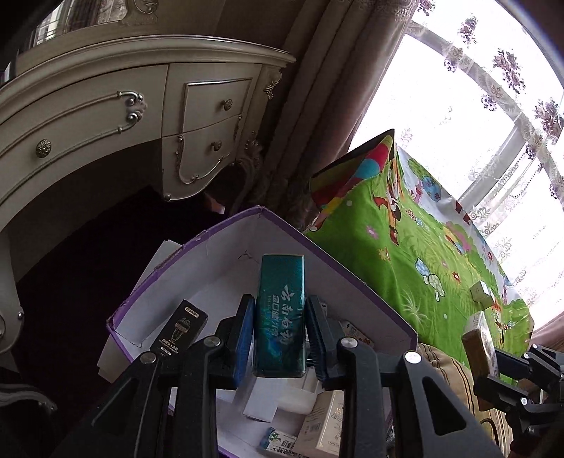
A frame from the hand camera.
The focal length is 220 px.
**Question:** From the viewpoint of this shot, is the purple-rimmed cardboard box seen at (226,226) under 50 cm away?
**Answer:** yes

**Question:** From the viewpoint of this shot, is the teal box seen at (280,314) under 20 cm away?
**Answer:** yes

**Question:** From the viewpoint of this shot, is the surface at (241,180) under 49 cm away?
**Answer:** no

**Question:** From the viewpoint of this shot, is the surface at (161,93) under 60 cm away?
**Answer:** yes

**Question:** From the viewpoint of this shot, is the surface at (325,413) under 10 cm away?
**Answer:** no

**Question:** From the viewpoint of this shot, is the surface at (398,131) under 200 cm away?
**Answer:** yes

